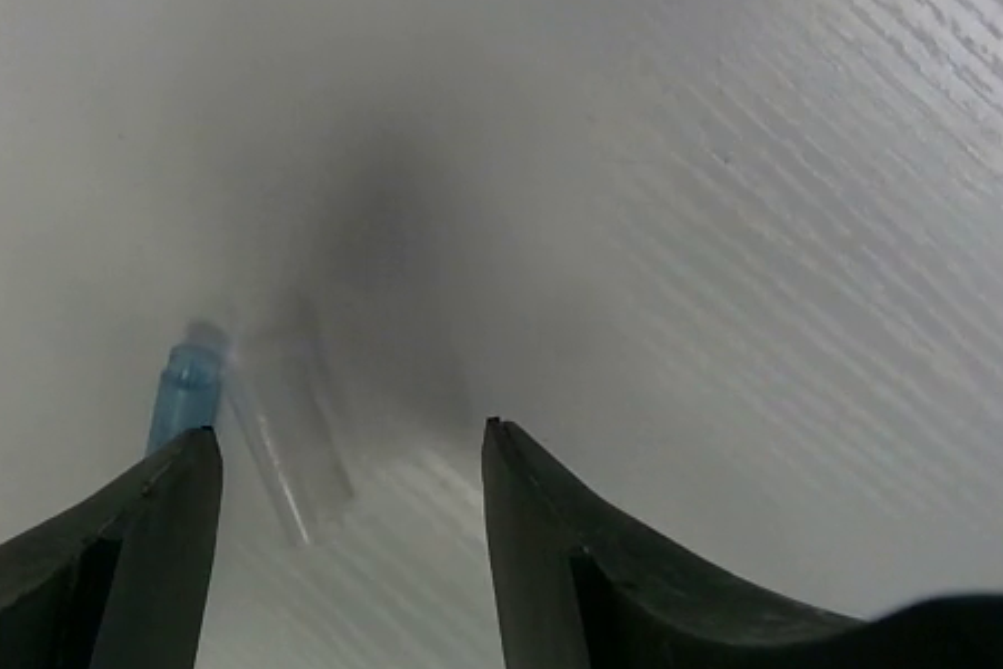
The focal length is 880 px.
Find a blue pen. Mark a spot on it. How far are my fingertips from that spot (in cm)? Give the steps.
Where the fingertips would meet: at (350, 441), depth ≈ 14.9 cm
Blue pen: at (188, 395), depth ≈ 17.3 cm
Ahead = object depth − fingertip depth = 17.3 − 14.9 = 2.4 cm
Right of the fingertips ≈ -3.3 cm
Down from the fingertips ≈ -0.6 cm
Total distance = √(ahead² + right² + down²) = √(2.4² + (-3.3)² + (-0.6)²) = 4.1 cm
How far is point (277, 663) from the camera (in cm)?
19.3
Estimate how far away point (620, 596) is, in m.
0.076
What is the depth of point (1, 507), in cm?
20.3
